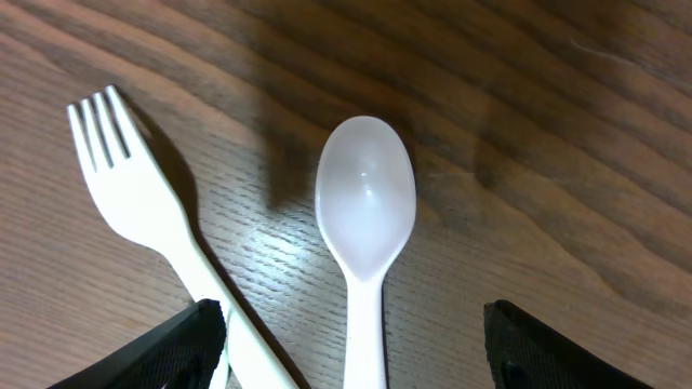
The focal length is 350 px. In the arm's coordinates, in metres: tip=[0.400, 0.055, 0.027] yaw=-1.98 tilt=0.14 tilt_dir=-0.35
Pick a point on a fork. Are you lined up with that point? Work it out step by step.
Fork: at (133, 195)
Spot straight below the gripper: (346, 261)
Offset right in the image ≈ -0.074 m
Offset up in the image ≈ 0.024 m
Image right, in the arm's axes = (cos(yaw), sin(yaw)) = (cos(-1.98), sin(-1.98)) = (-0.398, -0.917)
Image up, in the arm's axes = (-sin(yaw), cos(yaw)) = (0.917, -0.398)
Move = offset right × image right + offset up × image up = -0.074 × (-0.398, -0.917) + 0.024 × (0.917, -0.398) = (0.051, 0.058) m
Goal = tip + move = (0.400, 0.055) + (0.051, 0.058) = (0.451, 0.113) m
Length of the move = √(0.051² + 0.058²) = 0.077 m
Lined up (within 0.02 m)? 0.077 ≥ 0.02, so no
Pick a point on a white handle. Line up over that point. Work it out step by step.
White handle: at (359, 330)
Spot straight below the gripper: (346, 261)
Offset right in the image ≈ 0.005 m
Offset up in the image ≈ -0.032 m
Image right, in the arm's axes = (cos(yaw), sin(yaw)) = (cos(-1.98), sin(-1.98)) = (-0.398, -0.917)
Image up, in the arm's axes = (-sin(yaw), cos(yaw)) = (0.917, -0.398)
Move = offset right × image right + offset up × image up = 0.005 × (-0.398, -0.917) + (-0.032) × (0.917, -0.398) = (-0.031, 0.008) m
Goal = tip + move = (0.400, 0.055) + (-0.031, 0.008) = (0.369, 0.063) m
Length of the move = √((-0.031)² + 0.008²) = 0.032 m
Lined up before moving (within 0.02 m)? 0.032 ≥ 0.02, so no
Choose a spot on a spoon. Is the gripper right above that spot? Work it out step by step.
Spoon: at (363, 185)
Spot straight below the gripper: (346, 261)
Offset right in the image ≈ 0.006 m
Offset up in the image ≈ 0.029 m
Image right, in the arm's axes = (cos(yaw), sin(yaw)) = (cos(-1.98), sin(-1.98)) = (-0.398, -0.917)
Image up, in the arm's axes = (-sin(yaw), cos(yaw)) = (0.917, -0.398)
Move = offset right × image right + offset up × image up = 0.006 × (-0.398, -0.917) + 0.029 × (0.917, -0.398) = (0.024, -0.017) m
Goal = tip + move = (0.400, 0.055) + (0.024, -0.017) = (0.424, 0.038) m
Length of the move = √(0.024² + (-0.017)²) = 0.029 m
Lined up (within 0.02 m)? 0.029 ≥ 0.02, so no
